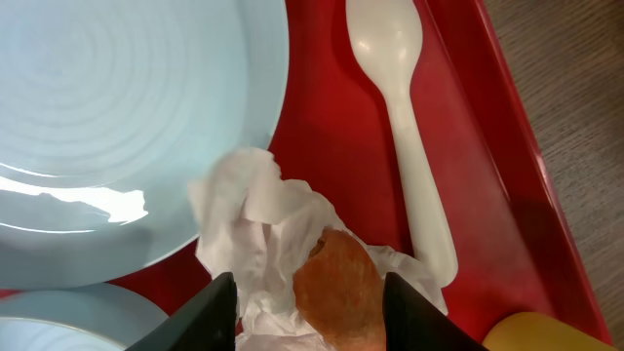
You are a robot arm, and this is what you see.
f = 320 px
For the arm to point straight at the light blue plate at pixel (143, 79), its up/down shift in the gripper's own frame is 2.0 in up.
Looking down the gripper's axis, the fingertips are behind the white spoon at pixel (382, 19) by 3.3 in.
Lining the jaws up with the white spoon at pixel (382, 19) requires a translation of 1.2 in right and 2.9 in up.
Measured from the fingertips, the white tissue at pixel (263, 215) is 1.2 in away.
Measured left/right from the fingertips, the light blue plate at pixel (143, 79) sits 2.8 in left.
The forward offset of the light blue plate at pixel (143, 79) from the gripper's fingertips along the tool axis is 2.6 in.
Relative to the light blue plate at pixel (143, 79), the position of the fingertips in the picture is lower.
